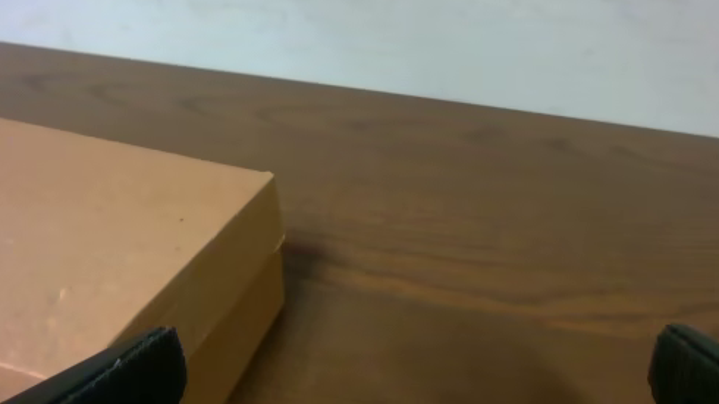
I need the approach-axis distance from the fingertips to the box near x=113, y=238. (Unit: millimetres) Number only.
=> 95
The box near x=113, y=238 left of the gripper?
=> Yes
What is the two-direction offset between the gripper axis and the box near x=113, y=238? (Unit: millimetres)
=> 121 left, 29 down
